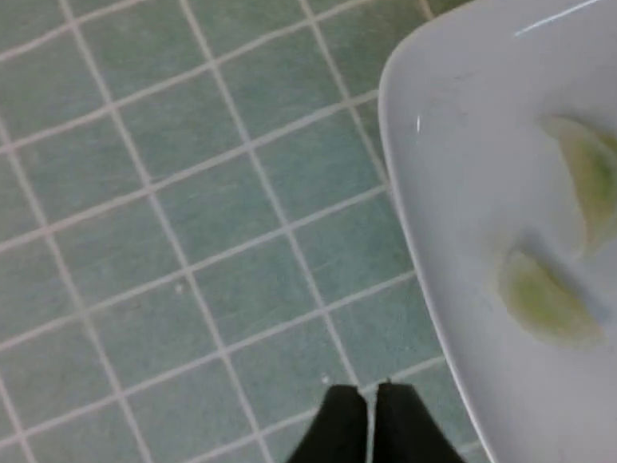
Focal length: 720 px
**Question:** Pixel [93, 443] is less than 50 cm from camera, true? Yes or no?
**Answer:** yes

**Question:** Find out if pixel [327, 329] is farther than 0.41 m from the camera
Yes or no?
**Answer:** no

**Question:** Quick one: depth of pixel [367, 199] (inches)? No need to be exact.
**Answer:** 12 in

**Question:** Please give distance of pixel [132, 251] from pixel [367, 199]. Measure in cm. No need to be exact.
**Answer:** 10 cm

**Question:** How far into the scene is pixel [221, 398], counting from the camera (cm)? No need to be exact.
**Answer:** 31 cm

